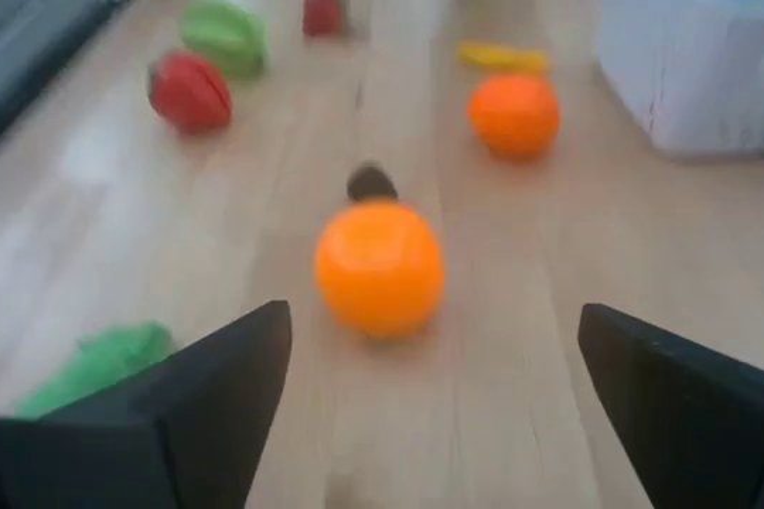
Q: Which is closer to the fingertips of the gripper in this image, the green ball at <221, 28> or the orange fruit at <378, 260>?
1) the green ball
2) the orange fruit
A: 2
Q: What depth direction, closer to the camera or farther from it, takes the green ball to the basket at <727, 71>?
1) farther
2) closer
A: 2
Q: To head to the orange fruit at <378, 260>, should the basket at <727, 71> move down or up in the image?
1) up
2) down
A: 2
